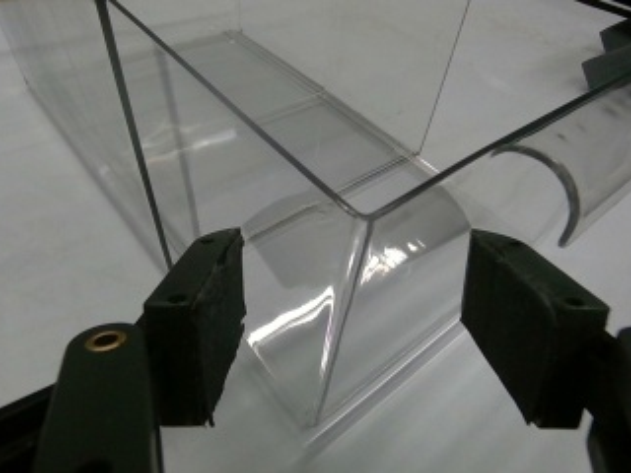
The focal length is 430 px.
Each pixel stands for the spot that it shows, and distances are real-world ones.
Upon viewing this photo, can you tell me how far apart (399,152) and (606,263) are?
12.0 centimetres

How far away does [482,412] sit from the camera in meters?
0.152

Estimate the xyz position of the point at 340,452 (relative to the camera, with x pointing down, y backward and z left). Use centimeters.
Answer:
(7.0, -13.9, -0.8)

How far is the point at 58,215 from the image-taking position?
19.5 cm

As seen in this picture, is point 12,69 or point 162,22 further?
point 162,22

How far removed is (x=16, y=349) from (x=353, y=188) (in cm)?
16.2

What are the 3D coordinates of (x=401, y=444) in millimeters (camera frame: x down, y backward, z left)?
(69, -142, -29)

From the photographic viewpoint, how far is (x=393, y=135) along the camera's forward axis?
25.6cm

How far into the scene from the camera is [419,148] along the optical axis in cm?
25.0

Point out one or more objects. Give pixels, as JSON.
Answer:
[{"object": "box", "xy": [330, 188]}]

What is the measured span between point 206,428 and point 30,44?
19.3cm

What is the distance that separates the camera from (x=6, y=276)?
17.1 cm

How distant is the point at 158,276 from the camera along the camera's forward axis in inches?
7.01

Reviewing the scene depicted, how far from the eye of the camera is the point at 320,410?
13.8 cm

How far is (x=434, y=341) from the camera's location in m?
0.169

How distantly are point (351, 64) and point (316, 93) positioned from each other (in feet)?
0.117

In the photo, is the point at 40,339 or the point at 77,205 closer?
the point at 40,339
